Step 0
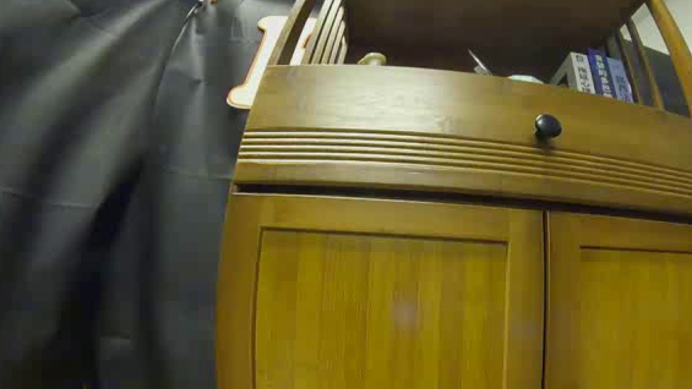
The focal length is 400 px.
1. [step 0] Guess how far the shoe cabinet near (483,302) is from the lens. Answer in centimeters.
26.0
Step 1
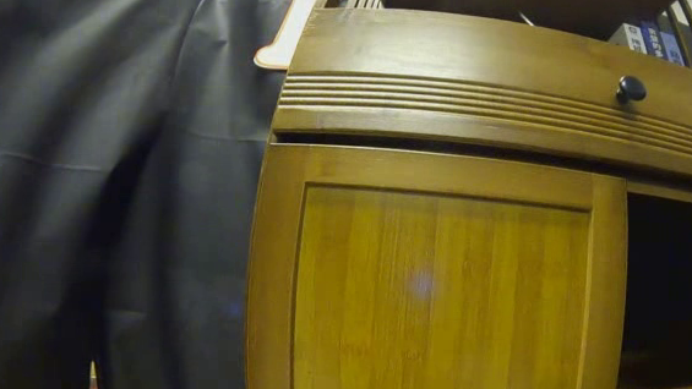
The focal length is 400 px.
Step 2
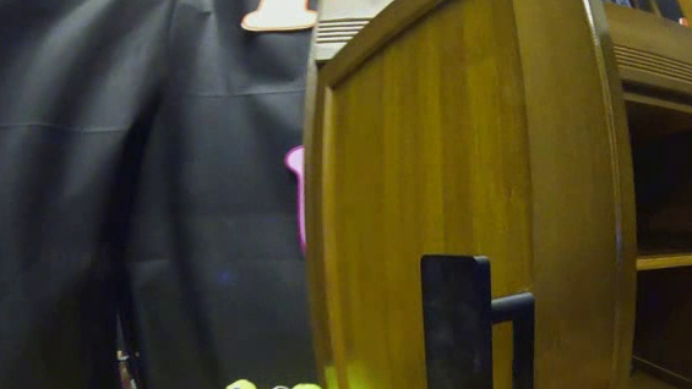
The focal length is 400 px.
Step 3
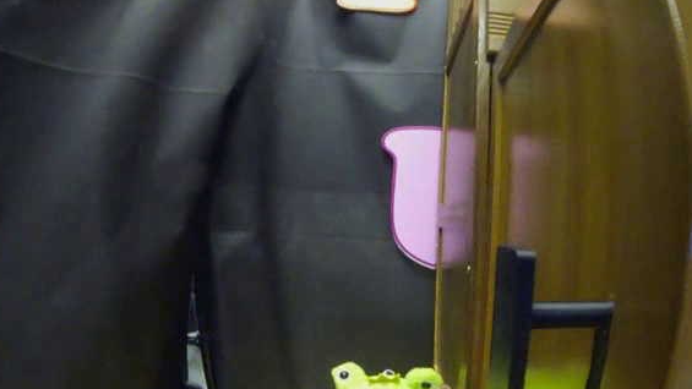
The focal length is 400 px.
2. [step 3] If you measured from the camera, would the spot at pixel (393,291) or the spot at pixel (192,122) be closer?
spot at pixel (192,122)
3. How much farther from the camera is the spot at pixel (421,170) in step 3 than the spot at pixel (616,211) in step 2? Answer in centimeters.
55.8
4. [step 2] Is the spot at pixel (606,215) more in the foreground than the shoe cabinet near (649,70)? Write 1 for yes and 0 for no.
1
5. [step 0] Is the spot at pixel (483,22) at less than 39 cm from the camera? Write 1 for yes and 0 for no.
0
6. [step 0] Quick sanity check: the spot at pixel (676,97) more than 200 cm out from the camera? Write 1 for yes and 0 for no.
0
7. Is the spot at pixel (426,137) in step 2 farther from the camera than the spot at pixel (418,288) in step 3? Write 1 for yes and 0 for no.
0
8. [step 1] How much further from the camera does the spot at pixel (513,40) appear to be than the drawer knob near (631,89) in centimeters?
4.2
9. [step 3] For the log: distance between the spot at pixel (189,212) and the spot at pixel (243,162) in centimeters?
16.4
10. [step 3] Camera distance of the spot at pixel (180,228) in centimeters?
47.9
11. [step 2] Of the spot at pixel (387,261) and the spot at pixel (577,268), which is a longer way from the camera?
spot at pixel (387,261)
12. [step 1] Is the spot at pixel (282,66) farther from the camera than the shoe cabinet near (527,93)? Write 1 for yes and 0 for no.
1
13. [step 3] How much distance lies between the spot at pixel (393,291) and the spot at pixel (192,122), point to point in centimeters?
44.5
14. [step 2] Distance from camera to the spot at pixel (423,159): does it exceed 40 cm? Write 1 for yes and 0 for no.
0
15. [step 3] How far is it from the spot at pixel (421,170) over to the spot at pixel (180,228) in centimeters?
39.1
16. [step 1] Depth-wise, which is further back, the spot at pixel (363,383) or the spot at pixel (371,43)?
spot at pixel (371,43)
